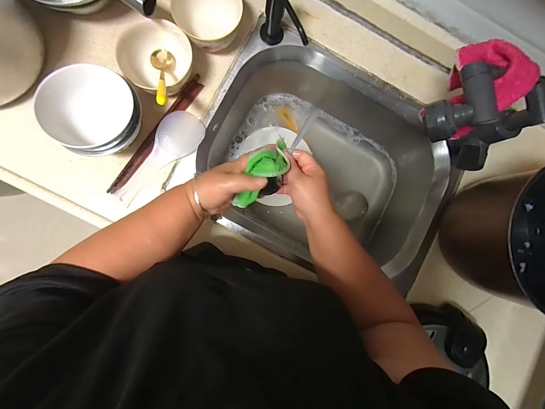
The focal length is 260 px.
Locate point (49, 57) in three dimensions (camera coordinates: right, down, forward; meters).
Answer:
(-0.389, -0.257, 0.448)

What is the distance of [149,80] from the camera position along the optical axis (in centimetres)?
45.6

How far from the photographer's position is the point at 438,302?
50.8 centimetres

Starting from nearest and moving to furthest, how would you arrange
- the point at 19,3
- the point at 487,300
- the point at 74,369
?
the point at 74,369
the point at 19,3
the point at 487,300

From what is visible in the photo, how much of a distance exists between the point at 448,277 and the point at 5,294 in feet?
2.168

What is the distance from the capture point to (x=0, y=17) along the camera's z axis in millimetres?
361

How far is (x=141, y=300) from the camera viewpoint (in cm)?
22.8

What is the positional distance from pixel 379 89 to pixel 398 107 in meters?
0.055

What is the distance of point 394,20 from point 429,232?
0.430m

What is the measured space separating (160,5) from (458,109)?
1.744ft

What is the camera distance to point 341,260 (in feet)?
1.154

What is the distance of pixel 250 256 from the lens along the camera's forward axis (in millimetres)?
460

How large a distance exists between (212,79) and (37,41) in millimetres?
279

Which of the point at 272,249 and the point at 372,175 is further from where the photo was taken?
the point at 372,175

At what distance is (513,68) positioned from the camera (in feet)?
0.975

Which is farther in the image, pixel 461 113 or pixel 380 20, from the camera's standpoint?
pixel 380 20

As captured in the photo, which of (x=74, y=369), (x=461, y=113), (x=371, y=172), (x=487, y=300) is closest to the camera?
(x=74, y=369)

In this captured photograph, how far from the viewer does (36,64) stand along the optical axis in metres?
0.417

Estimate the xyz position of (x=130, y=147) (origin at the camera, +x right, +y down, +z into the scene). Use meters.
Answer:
(-0.247, -0.099, 0.447)

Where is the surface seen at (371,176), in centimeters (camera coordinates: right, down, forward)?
(26.0, -7.3, 67.6)

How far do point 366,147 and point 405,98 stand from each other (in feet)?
0.555

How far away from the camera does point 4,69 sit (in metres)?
0.386

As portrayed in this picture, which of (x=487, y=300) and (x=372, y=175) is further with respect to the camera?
(x=372, y=175)
